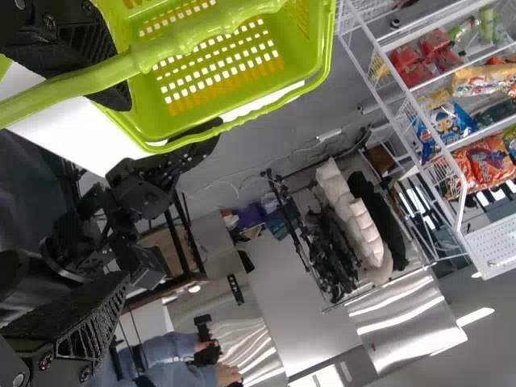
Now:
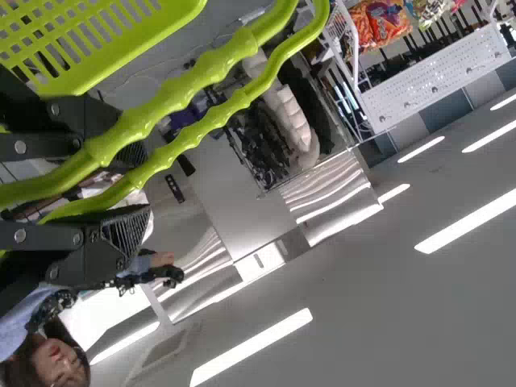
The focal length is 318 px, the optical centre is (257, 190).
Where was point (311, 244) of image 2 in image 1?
[379, 372]
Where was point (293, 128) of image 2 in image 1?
[365, 241]
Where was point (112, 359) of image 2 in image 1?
out of view
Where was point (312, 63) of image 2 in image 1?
[383, 175]
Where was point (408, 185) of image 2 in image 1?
[492, 310]
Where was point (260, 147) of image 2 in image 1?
[329, 258]
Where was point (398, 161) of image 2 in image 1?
[473, 276]
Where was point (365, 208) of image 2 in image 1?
[443, 333]
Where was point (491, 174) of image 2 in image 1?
out of view
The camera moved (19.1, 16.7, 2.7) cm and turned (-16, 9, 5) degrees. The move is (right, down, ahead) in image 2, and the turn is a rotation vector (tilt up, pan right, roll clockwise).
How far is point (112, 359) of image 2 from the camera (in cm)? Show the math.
In image 1: out of view, so can't triangulate
Estimated depth ~ 464.7 cm
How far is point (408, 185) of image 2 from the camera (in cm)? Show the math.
In image 1: (492, 310)
Lens distortion: small
Corrected for the turn = (492, 310) rotated by (16, -9, -5) degrees = (417, 194)
Shift in x = 417 - 408 = 9 px, too small to triangulate
Estimated depth ~ 528.3 cm
